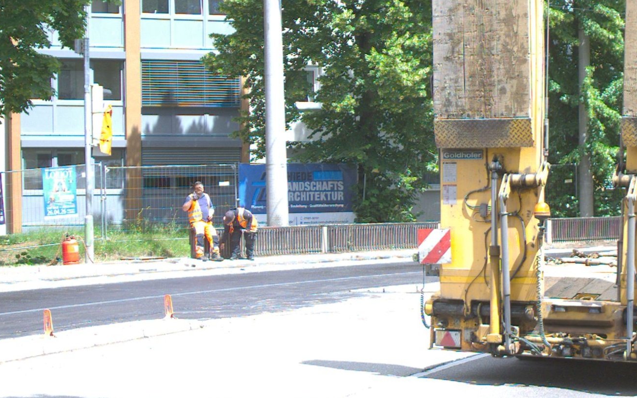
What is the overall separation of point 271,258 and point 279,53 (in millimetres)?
10780

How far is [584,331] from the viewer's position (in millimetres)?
12961

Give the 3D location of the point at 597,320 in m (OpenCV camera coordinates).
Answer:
(2.15, 0.93, 12.90)

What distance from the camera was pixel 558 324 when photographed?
42.9ft

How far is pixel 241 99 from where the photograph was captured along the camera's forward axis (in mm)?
50569

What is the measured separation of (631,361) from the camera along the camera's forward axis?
41.1ft

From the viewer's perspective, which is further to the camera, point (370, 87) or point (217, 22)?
point (217, 22)

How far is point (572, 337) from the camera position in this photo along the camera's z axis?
13.0 meters

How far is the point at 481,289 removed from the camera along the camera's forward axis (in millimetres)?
13279

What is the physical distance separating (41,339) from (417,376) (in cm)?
421

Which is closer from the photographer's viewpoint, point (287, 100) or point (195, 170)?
point (287, 100)

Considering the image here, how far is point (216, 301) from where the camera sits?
22.9 m

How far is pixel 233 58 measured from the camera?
136ft

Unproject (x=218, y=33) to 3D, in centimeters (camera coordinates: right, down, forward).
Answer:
(-300, -497, 5054)

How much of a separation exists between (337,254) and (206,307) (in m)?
14.1

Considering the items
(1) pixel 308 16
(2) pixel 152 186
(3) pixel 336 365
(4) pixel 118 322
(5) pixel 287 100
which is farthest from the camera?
(2) pixel 152 186

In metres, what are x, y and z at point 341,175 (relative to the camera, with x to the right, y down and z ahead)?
(0.59, -0.58, 42.71)

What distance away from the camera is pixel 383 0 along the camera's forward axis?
41.6 metres

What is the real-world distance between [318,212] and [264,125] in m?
3.42

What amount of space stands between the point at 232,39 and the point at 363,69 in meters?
3.60

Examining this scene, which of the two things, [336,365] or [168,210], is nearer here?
[336,365]

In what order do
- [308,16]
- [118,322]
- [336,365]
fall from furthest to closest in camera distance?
1. [308,16]
2. [118,322]
3. [336,365]

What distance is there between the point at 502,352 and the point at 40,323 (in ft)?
25.8
